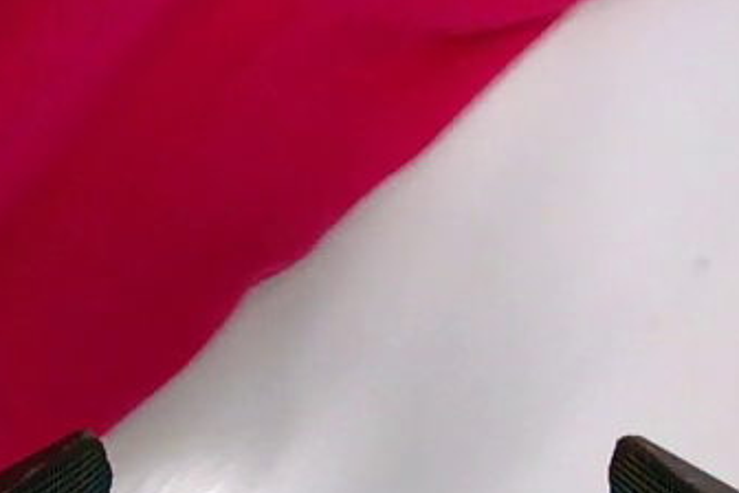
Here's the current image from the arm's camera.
Which way, and how far, should the hand shift sideways to be centered on the crimson cloth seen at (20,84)? 8.2cm left
How much does the wrist need to advance for the fingertips to be even with the crimson cloth? about 10.0cm
